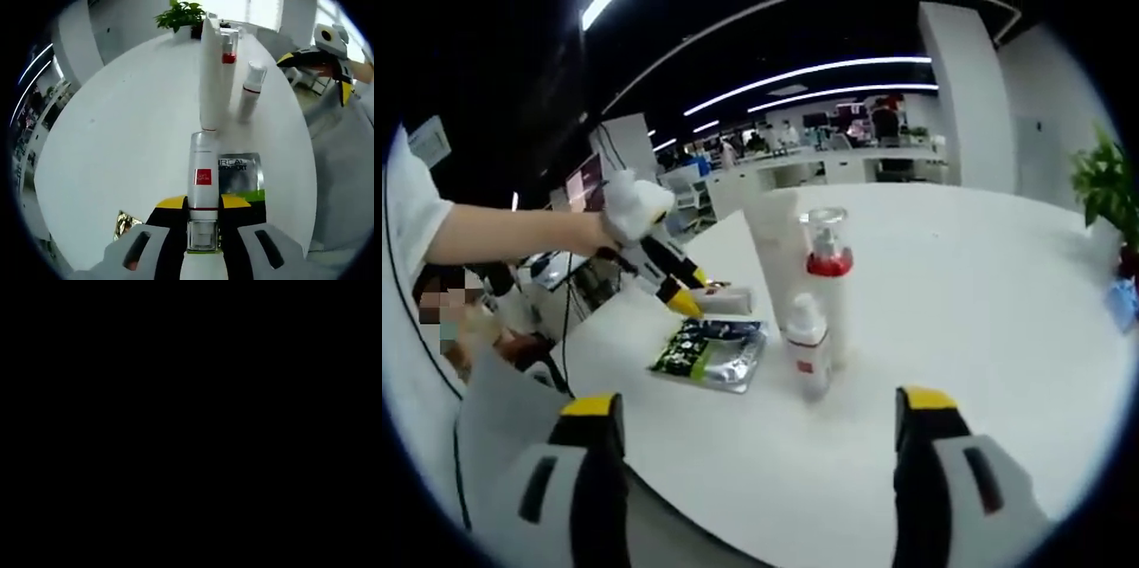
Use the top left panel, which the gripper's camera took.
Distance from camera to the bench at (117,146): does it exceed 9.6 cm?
yep
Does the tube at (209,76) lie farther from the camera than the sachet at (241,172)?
nope
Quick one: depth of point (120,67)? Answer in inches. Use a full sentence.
The estimated depth of point (120,67) from the camera is 19.4 in.
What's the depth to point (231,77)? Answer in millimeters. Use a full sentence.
The distance between the lens and point (231,77) is 159 mm.
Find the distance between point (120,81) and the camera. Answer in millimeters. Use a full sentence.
The range from the camera to point (120,81) is 380 mm.
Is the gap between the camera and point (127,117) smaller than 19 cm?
nope
